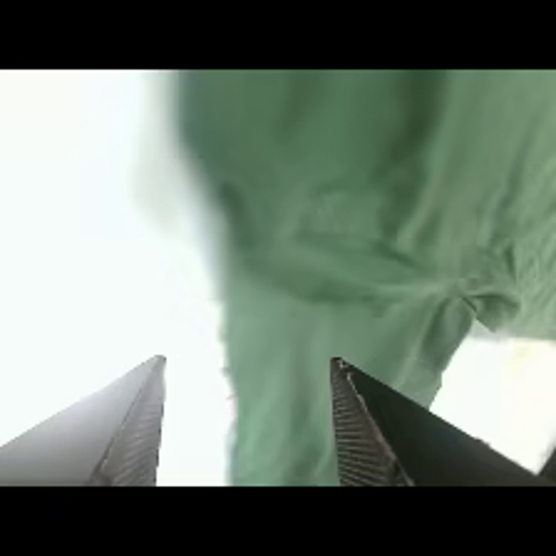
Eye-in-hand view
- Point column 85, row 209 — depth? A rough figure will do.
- 0.18 m
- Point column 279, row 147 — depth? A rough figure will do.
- 0.21 m
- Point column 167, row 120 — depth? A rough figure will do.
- 0.18 m
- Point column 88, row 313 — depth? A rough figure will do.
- 0.20 m
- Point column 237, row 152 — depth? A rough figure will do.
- 0.20 m
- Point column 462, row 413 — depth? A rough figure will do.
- 0.46 m
